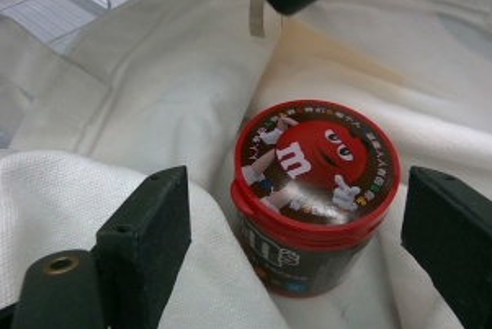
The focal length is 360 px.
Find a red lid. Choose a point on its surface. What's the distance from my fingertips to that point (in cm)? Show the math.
Where the fingertips would meet: at (295, 187), depth ≈ 11.2 cm
Red lid: at (314, 187), depth ≈ 12.6 cm
Forward = object depth - fingertip depth = 12.6 - 11.2 = 1.4 cm
Right of the fingertips ≈ 0.8 cm
Down from the fingertips ≈ 0.1 cm
Straight-line distance = √(forward² + right² + down²) = √(1.4² + 0.8² + 0.1²) = 1.6 cm
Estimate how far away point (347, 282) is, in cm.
18.1
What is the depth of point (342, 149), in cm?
13.6
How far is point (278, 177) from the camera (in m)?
0.128
